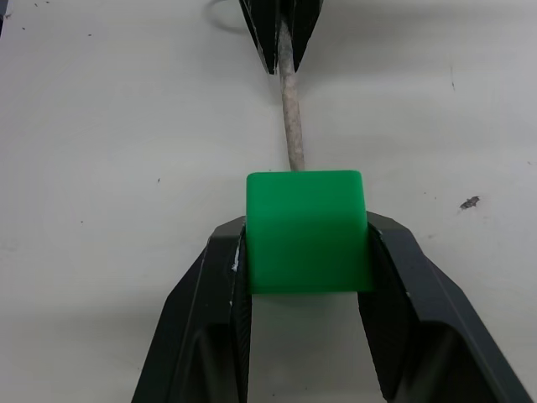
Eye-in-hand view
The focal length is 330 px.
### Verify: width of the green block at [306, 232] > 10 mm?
yes

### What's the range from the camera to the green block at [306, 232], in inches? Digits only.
2.9

